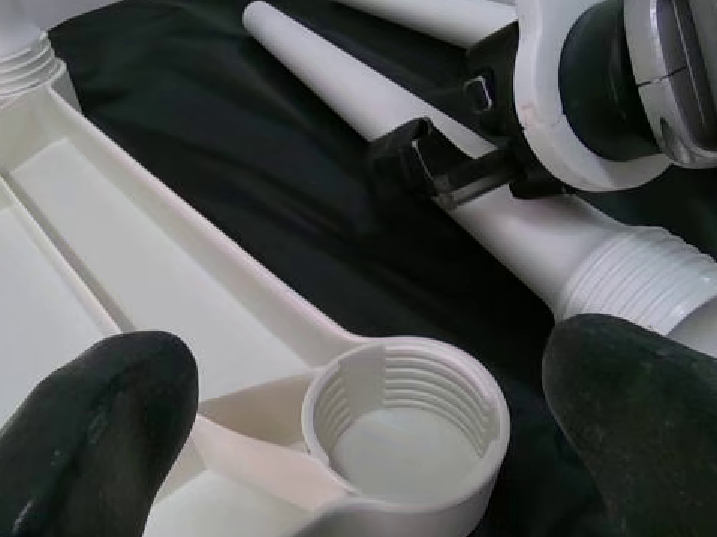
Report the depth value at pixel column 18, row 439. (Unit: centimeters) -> About 6.1 centimeters
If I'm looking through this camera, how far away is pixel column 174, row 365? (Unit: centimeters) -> About 9.1 centimeters
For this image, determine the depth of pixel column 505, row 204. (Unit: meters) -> About 0.251 meters
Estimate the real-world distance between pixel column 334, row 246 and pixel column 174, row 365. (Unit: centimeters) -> About 22.3 centimeters
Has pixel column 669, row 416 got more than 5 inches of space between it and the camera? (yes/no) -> No
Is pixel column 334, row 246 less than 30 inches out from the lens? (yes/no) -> Yes
